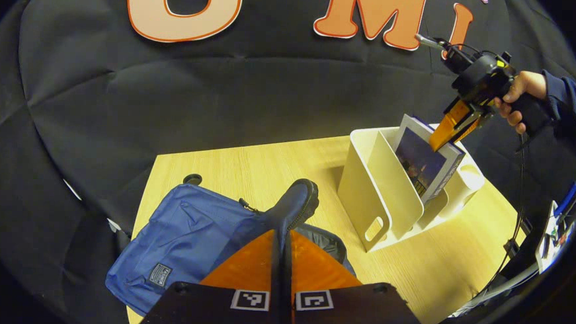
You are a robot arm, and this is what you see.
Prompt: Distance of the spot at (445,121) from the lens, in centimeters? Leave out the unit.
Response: 28.4

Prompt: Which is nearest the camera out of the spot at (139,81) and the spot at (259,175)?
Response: spot at (139,81)

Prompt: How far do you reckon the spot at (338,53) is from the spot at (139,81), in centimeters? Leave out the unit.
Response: 53.6

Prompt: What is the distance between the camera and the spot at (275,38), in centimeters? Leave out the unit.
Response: 41.9

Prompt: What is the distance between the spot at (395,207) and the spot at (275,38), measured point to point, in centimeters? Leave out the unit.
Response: 53.1

